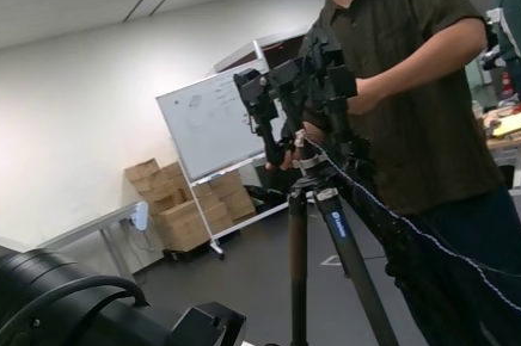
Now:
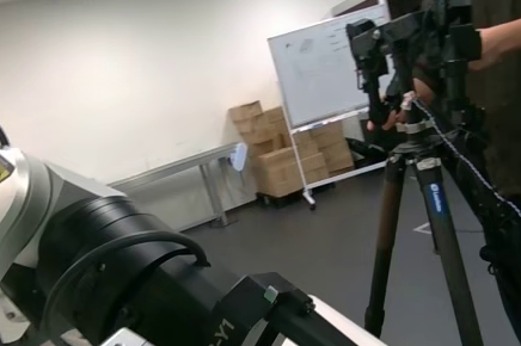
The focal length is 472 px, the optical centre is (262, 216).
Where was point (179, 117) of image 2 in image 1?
[73, 183]
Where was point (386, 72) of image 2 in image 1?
[276, 115]
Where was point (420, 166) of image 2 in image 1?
[319, 197]
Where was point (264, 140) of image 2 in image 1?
[164, 196]
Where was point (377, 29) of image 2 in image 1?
[262, 76]
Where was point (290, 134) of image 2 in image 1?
[190, 187]
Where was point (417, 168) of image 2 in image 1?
[318, 199]
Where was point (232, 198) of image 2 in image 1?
[138, 259]
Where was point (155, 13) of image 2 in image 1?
[36, 81]
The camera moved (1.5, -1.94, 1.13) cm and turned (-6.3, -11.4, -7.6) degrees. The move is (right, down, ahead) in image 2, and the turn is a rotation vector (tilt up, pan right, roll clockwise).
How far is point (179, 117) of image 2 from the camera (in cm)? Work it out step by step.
Match in image 1: (73, 183)
Lens distortion: small
Corrected for the turn = (73, 183) rotated by (6.3, 11.4, 7.6) degrees = (182, 116)
Disparity in x = 182 − 179 = 3 px, too small to triangulate
Estimated depth ≈ 535.2 cm
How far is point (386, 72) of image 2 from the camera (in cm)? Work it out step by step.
Match in image 1: (276, 115)
Lens distortion: small
Corrected for the turn = (276, 115) rotated by (6.3, 11.4, 7.6) degrees = (391, 65)
Disparity in y = 65 − 72 = -7 px, too small to triangulate
Estimated depth ≈ 105.3 cm
